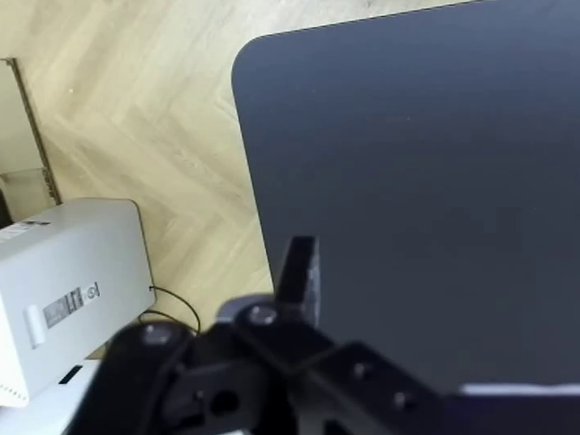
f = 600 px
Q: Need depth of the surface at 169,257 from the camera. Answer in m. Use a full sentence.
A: The camera's distance to the surface at 169,257 comes out to 1.78 metres.
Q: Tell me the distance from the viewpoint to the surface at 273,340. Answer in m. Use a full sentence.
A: The estimated depth of the surface at 273,340 from the camera is 0.11 metres.
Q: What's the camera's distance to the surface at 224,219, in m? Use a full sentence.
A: In this image, the depth of the surface at 224,219 is roughly 1.67 metres.
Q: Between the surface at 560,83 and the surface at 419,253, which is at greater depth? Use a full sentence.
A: Out of the surface at 560,83 and the surface at 419,253, the one further from the camera is the surface at 419,253.
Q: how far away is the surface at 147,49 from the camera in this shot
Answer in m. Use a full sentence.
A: By my estimate, the surface at 147,49 is 1.59 metres from the camera.
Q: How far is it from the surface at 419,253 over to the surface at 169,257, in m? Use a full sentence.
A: The direct distance between the surface at 419,253 and the surface at 169,257 works out to 1.19 metres.
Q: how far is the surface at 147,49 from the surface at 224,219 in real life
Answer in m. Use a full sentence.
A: A string stretched from the surface at 224,219 to the surface at 147,49 would measure 0.49 metres.
